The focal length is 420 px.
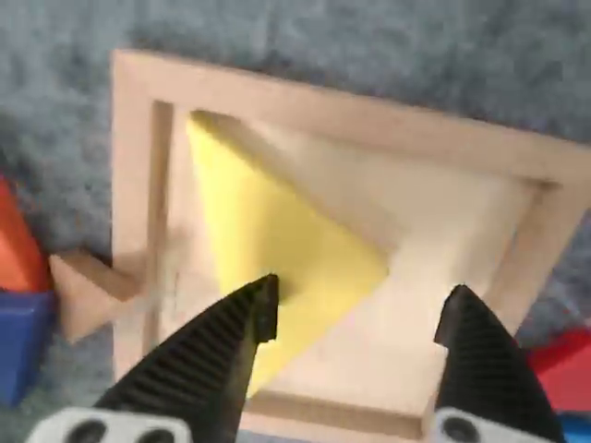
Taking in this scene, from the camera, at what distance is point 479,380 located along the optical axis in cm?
8.6

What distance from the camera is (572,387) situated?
0.457 feet

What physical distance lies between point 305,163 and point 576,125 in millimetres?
68

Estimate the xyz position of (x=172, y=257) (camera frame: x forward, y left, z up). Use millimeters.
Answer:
(130, 41, -11)

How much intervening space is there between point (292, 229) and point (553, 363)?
96mm

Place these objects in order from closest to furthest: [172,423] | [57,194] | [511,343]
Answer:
[172,423]
[511,343]
[57,194]

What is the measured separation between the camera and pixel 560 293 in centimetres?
12.6

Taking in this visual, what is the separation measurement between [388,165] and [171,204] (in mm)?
63

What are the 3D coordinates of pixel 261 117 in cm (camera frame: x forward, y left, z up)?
(9.7, 1.0, 2.4)

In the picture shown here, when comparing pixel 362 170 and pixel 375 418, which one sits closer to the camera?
pixel 362 170

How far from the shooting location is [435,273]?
0.406 ft

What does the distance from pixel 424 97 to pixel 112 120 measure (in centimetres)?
7.9

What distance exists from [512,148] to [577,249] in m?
0.046

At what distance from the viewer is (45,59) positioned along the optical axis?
0.332 ft

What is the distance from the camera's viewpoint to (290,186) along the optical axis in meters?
0.115

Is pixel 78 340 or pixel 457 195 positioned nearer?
pixel 457 195

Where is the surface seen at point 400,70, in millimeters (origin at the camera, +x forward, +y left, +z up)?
(98, -23, 36)

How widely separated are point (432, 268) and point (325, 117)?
0.057 meters

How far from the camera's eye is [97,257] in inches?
5.06

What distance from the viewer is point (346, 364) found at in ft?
0.473

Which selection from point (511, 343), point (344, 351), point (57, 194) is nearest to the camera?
point (511, 343)

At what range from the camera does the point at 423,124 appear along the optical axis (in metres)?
0.094
